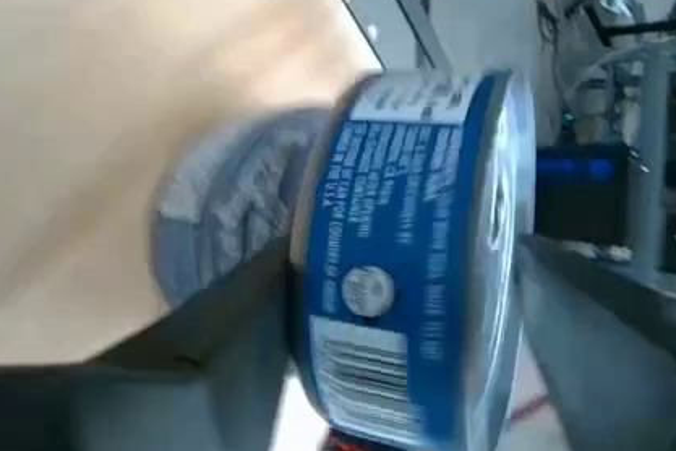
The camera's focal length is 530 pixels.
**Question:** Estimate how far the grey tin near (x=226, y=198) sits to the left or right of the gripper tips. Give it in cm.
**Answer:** 4.8 cm to the left

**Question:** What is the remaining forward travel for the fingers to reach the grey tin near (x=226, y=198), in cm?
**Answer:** 3.3 cm

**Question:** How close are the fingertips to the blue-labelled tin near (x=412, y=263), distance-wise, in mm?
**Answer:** 25 mm

